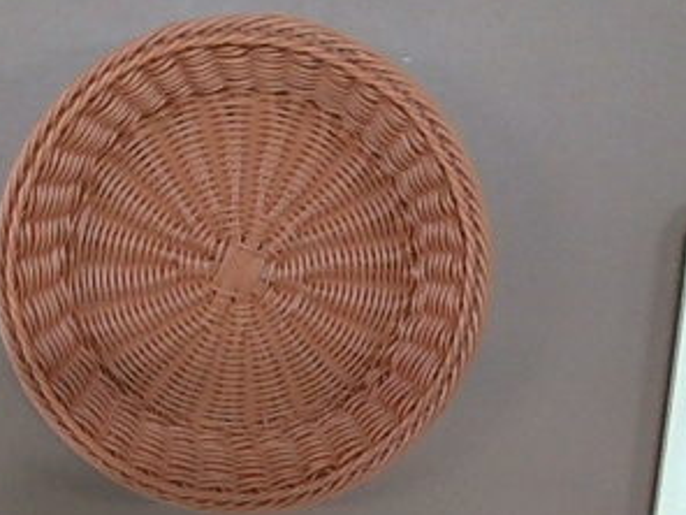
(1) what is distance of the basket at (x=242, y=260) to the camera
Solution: 566 mm
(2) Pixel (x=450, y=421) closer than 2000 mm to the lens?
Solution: yes
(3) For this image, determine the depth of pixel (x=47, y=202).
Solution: 526 mm
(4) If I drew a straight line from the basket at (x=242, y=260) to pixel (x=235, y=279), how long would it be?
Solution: 12 mm
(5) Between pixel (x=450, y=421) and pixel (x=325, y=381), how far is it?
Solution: 95 mm
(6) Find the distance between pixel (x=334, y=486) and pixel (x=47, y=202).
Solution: 245 mm
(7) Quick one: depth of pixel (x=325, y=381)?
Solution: 582 mm
